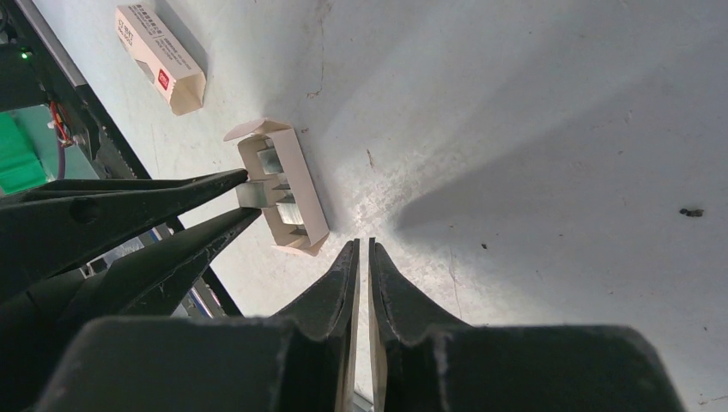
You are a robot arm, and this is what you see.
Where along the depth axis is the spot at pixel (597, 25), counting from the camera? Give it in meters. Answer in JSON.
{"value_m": 0.081}

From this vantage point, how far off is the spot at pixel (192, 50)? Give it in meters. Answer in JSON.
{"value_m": 0.196}

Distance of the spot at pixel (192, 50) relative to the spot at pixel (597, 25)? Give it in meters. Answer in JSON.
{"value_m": 0.189}

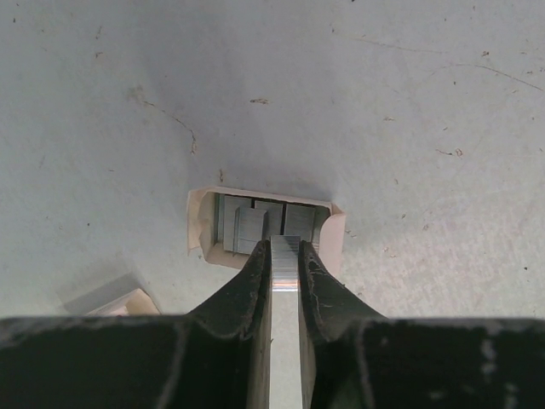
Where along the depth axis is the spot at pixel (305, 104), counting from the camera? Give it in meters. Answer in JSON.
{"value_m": 0.152}

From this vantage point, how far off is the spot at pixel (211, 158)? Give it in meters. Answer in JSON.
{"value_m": 0.166}

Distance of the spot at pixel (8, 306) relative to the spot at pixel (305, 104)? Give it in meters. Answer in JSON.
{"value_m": 0.205}

